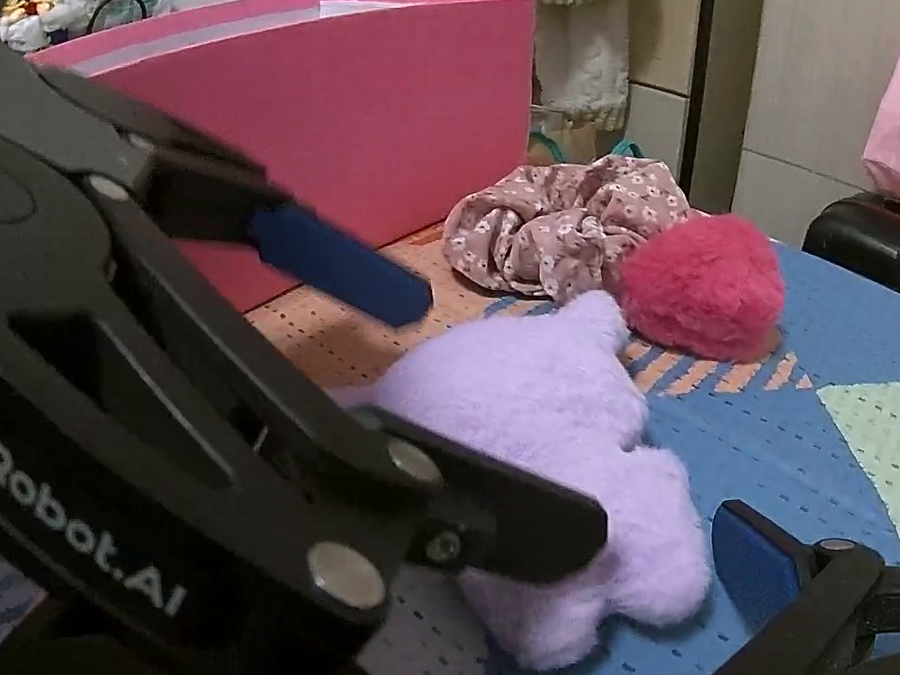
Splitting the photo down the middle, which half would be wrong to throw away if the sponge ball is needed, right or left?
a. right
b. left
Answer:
a
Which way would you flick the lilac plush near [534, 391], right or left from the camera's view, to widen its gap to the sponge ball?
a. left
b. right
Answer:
a
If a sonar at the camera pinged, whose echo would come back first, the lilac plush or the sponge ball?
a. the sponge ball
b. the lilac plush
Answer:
b
